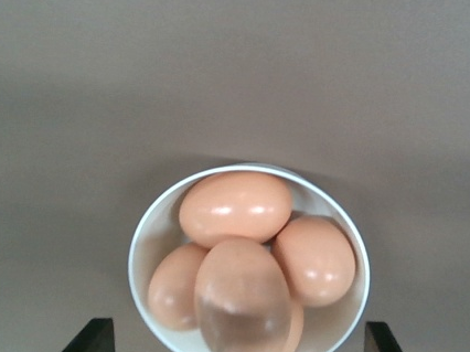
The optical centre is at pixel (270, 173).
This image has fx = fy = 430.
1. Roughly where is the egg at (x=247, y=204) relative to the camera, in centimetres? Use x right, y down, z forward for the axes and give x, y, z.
(-1.1, 1.5, 20.8)
